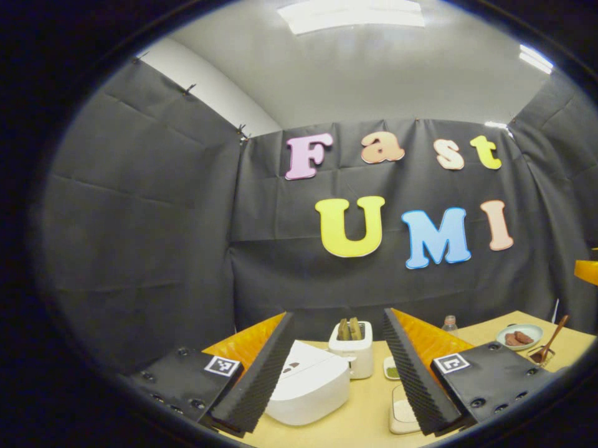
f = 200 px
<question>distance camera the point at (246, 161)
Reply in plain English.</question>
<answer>It's roughly 4.4 feet from the lens.</answer>
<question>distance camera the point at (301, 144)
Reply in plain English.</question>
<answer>It's roughly 4.0 feet from the lens.</answer>
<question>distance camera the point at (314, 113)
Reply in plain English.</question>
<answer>It's roughly 9.7 feet from the lens.</answer>
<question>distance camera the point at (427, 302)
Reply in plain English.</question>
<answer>It's roughly 2.3 feet from the lens.</answer>
